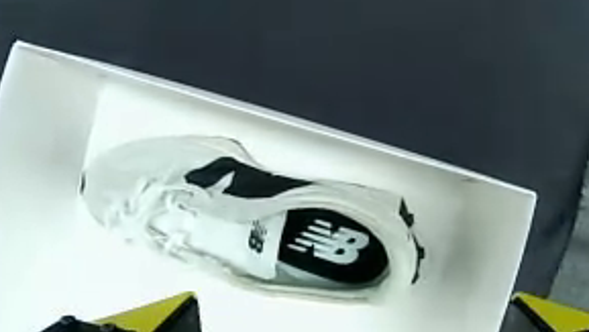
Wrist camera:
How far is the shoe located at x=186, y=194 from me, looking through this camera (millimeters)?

292

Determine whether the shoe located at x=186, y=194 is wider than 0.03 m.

Yes.

